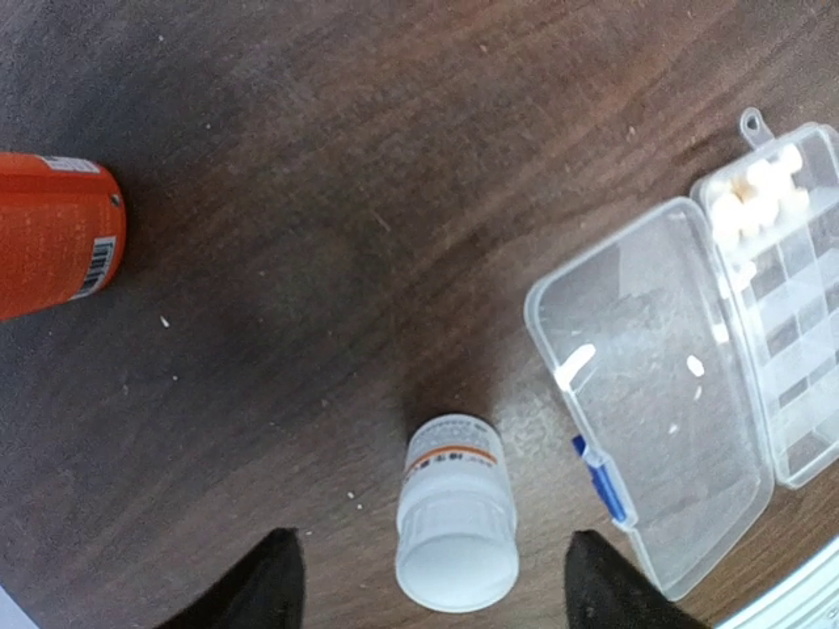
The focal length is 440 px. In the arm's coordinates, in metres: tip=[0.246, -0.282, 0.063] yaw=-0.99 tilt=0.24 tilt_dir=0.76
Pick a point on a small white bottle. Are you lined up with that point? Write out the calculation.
Small white bottle: pixel (455, 520)
Spot straight below the gripper: (436, 556)
Error right in the picture ≈ 0.004 m
Error up in the picture ≈ 0.008 m
Picture right, in the arm's axes = (cos(yaw), sin(yaw)) = (cos(-0.99), sin(-0.99)) = (0.549, -0.836)
Picture up, in the arm's axes = (-sin(yaw), cos(yaw)) = (0.836, 0.549)
Move = error right × picture right + error up × picture up = 0.004 × (0.549, -0.836) + 0.008 × (0.836, 0.549) = (0.009, 0.001) m
Target = tip + move = (0.246, -0.282) + (0.009, 0.001) = (0.255, -0.281) m
Distance to move = √(0.009² + 0.001²) = 0.009 m
Lined up (within 0.02 m)? 0.009 < 0.02, so yes
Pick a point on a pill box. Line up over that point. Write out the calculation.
Pill box: pixel (686, 337)
Spot straight below the gripper: (436, 556)
Error right in the picture ≈ 0.082 m
Error up in the picture ≈ 0.042 m
Picture right, in the arm's axes = (cos(yaw), sin(yaw)) = (cos(-0.99), sin(-0.99)) = (0.549, -0.836)
Picture up, in the arm's axes = (-sin(yaw), cos(yaw)) = (0.836, 0.549)
Move = error right × picture right + error up × picture up = 0.082 × (0.549, -0.836) + 0.042 × (0.836, 0.549) = (0.080, -0.045) m
Target = tip + move = (0.246, -0.282) + (0.080, -0.045) = (0.326, -0.327) m
Distance to move = √(0.080² + (-0.045)²) = 0.092 m
Lined up to begin with (within 0.02 m)? 0.092 ≥ 0.02, so no
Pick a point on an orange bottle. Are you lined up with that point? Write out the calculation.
Orange bottle: pixel (62, 206)
Spot straight below the gripper: (436, 556)
Error right in the picture ≈ -0.115 m
Error up in the picture ≈ 0.087 m
Picture right, in the arm's axes = (cos(yaw), sin(yaw)) = (cos(-0.99), sin(-0.99)) = (0.549, -0.836)
Picture up, in the arm's axes = (-sin(yaw), cos(yaw)) = (0.836, 0.549)
Move = error right × picture right + error up × picture up = -0.115 × (0.549, -0.836) + 0.087 × (0.836, 0.549) = (0.010, 0.144) m
Target = tip + move = (0.246, -0.282) + (0.010, 0.144) = (0.256, -0.138) m
Distance to move = √(0.010² + 0.144²) = 0.144 m
Lined up (within 0.02 m)? 0.144 ≥ 0.02, so no
